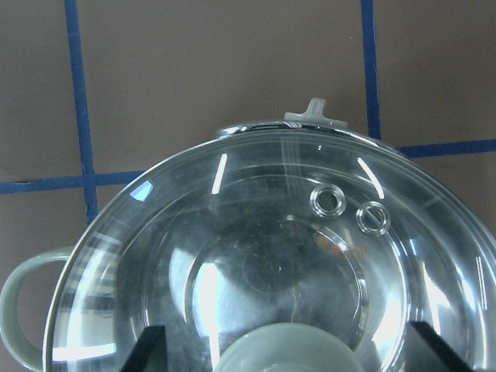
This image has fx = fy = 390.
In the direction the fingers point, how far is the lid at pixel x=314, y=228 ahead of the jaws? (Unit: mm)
Approximately 119 mm.
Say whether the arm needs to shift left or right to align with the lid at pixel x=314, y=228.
Easy: right.
